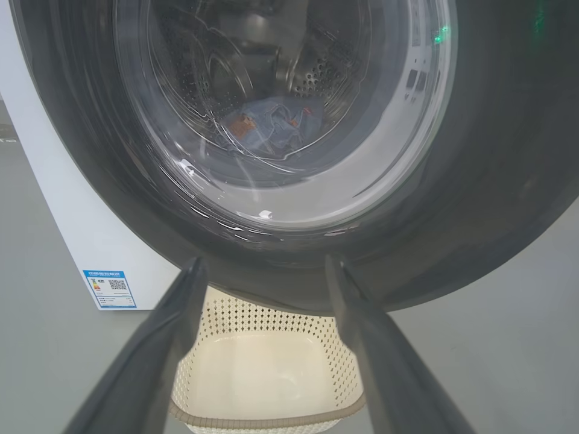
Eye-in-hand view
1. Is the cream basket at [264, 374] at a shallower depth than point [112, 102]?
No
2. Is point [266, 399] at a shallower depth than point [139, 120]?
No
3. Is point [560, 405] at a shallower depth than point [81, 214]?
No
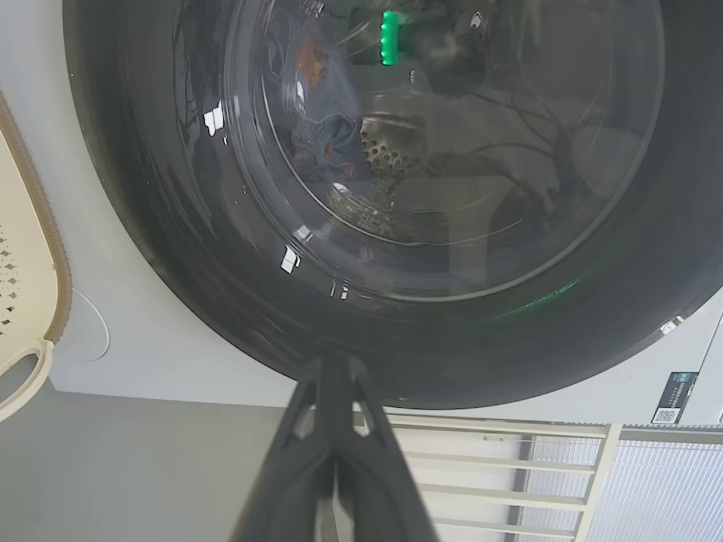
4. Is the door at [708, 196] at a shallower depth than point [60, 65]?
Yes
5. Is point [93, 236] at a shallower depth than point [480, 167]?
No
